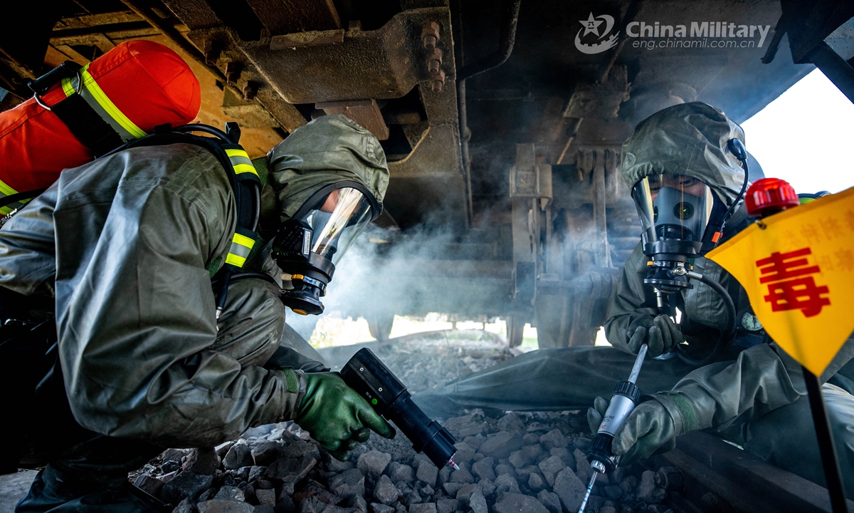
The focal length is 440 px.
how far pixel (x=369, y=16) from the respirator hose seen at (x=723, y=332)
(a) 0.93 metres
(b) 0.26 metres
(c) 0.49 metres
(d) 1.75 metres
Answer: a
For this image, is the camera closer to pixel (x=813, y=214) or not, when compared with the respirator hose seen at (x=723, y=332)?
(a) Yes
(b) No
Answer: a
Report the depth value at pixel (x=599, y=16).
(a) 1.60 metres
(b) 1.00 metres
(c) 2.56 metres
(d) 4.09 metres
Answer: b
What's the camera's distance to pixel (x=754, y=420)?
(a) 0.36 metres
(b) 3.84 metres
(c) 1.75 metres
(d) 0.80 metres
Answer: d
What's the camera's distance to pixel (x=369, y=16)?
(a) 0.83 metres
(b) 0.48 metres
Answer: a
